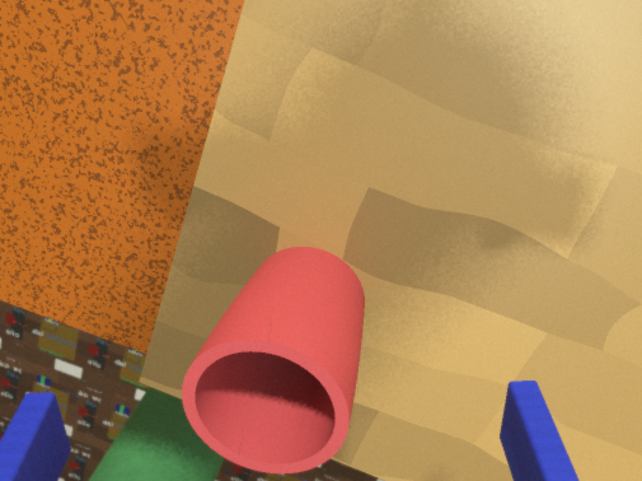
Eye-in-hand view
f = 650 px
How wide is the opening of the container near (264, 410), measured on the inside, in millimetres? 37
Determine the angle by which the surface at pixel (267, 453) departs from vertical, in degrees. 1
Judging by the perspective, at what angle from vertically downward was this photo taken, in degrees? 29
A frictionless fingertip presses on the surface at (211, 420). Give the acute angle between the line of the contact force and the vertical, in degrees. 89
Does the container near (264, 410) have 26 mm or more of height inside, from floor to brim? yes
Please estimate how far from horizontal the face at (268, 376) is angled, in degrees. 86
